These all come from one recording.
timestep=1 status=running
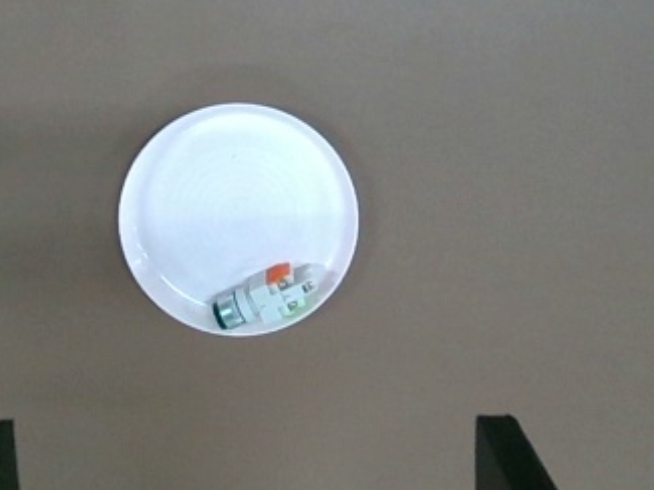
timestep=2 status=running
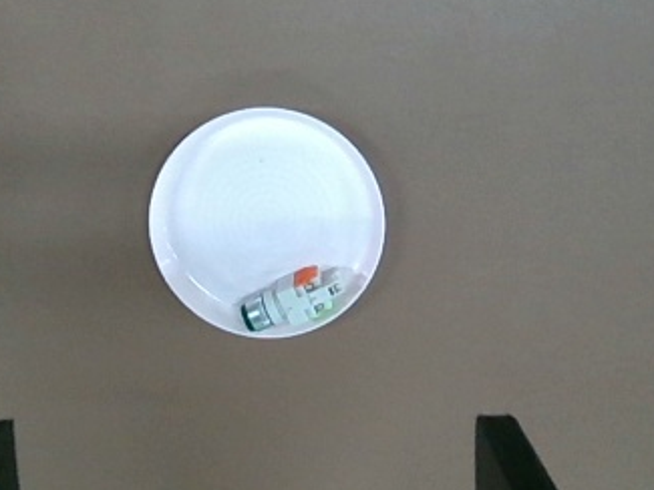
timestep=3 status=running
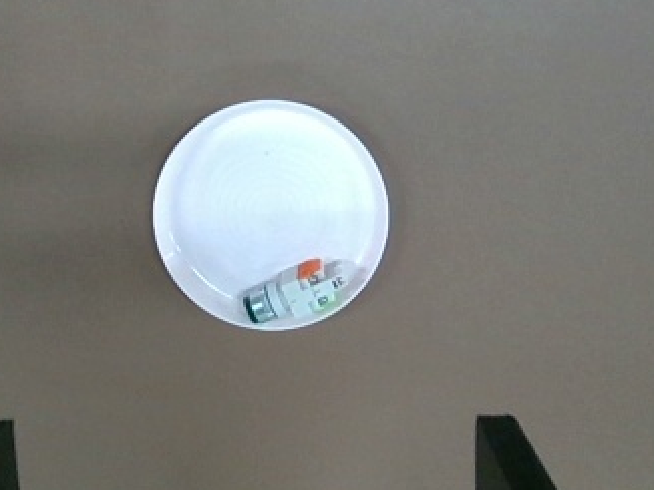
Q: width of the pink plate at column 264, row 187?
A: 0.185 metres
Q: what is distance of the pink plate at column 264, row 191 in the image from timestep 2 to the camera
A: 0.619 metres
